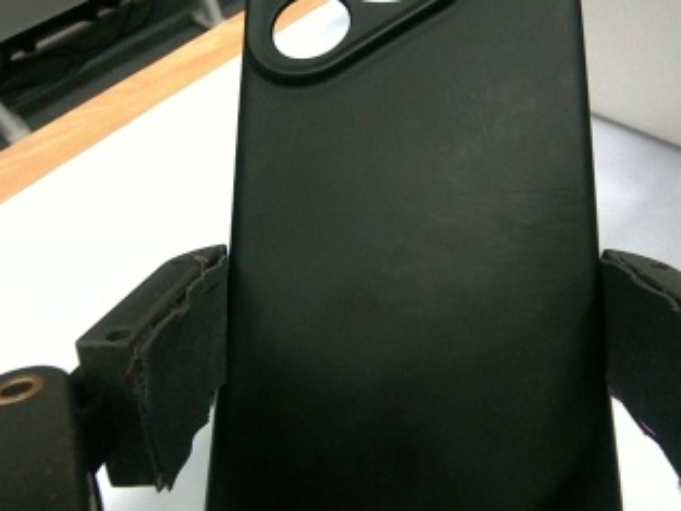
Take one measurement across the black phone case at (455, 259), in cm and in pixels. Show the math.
Physical size ≈ 6.6 cm
Endpoints: (232, 259), (597, 259)
Size in pixels = 597 - 232 = 365 px
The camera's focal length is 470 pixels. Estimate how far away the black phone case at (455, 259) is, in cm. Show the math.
Distance = focal length * physical size / size in pixels = 470 * 6.6 / 365 = 8.5 cm
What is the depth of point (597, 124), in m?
0.279
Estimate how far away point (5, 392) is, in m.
0.060
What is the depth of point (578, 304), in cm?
8.2
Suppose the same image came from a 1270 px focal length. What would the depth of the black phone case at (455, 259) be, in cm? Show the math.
Distance = focal length * physical size / size in pixels = 1270 * 6.6 / 365 = 23.0 cm
